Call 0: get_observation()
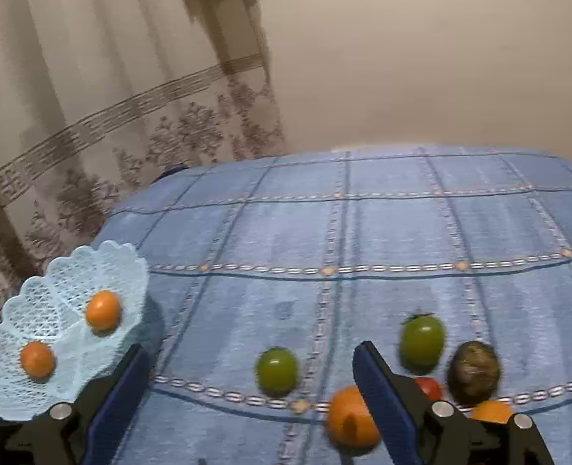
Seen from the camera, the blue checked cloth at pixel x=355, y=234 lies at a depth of 31 centimeters.
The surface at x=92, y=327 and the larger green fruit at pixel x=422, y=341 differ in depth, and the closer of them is the larger green fruit at pixel x=422, y=341.
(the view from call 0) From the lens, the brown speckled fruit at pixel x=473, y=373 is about 15 centimeters away.
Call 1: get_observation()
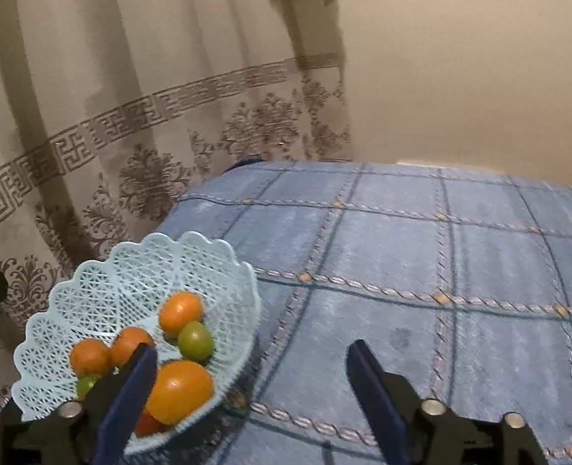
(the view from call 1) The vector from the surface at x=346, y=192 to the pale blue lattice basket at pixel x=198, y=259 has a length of 22 centimeters.
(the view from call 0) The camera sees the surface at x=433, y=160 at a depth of 43 centimeters.
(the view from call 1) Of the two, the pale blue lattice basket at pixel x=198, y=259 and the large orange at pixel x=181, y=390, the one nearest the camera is the large orange.
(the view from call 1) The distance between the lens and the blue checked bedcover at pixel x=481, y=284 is 24 centimeters.
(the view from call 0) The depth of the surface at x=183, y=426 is 18 centimeters.
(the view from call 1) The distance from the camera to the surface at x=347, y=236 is 32 centimeters.
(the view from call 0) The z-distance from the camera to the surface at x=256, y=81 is 101 centimeters.
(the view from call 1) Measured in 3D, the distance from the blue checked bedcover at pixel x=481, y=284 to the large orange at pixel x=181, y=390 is 26 centimeters.
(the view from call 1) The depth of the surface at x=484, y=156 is 89 centimeters.
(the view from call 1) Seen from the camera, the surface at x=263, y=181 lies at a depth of 48 centimeters.
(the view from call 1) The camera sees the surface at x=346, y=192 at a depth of 41 centimeters.
